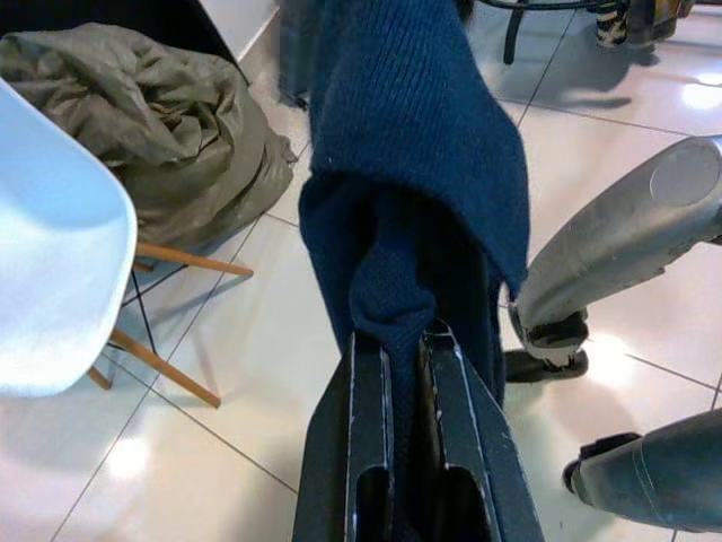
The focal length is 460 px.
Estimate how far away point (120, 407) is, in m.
1.098
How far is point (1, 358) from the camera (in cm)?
80.2
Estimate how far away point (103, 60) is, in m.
0.946
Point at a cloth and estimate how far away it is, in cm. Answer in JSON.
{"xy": [414, 197], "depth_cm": 9.3}
